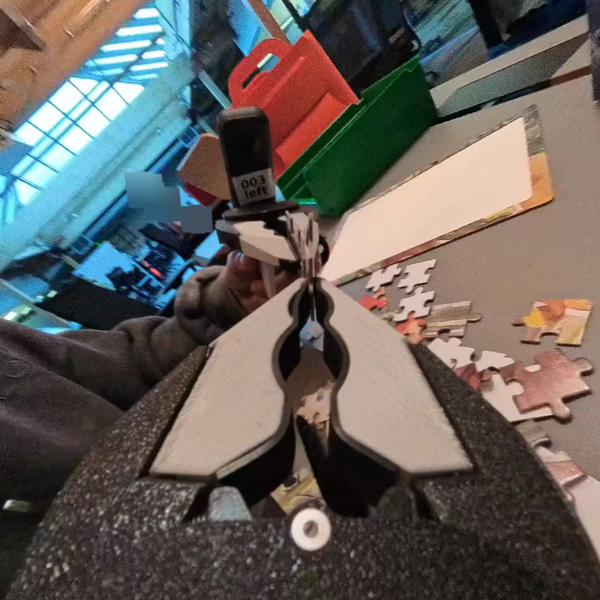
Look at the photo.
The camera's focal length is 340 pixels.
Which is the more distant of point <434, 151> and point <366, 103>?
point <366, 103>
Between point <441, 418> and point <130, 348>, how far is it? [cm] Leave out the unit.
46.0
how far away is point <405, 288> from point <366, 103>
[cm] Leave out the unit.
60.4
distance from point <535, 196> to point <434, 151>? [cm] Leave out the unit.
27.5
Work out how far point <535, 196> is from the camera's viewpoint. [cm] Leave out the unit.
28.3
